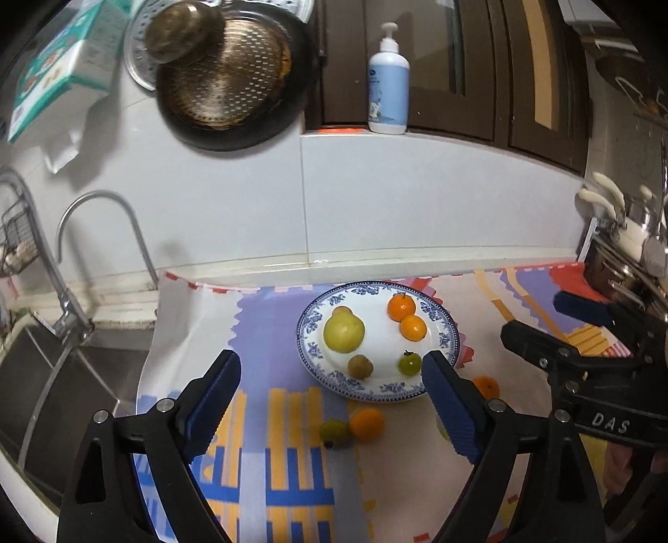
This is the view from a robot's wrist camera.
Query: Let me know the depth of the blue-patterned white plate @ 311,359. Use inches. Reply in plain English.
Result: The z-distance from the camera to the blue-patterned white plate @ 311,359 is 11.7 inches.
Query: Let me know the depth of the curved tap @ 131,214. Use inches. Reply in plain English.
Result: The z-distance from the camera to the curved tap @ 131,214 is 9.6 inches.
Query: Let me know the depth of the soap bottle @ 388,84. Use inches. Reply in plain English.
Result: The z-distance from the camera to the soap bottle @ 388,84 is 10.7 inches.
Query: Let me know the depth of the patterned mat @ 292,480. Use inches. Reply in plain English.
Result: The z-distance from the camera to the patterned mat @ 292,480 is 7.2 inches.
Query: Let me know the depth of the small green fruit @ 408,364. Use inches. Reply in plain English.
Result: The z-distance from the camera to the small green fruit @ 408,364 is 10.6 inches.
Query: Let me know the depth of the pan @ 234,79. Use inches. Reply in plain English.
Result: The z-distance from the camera to the pan @ 234,79 is 8.4 inches.
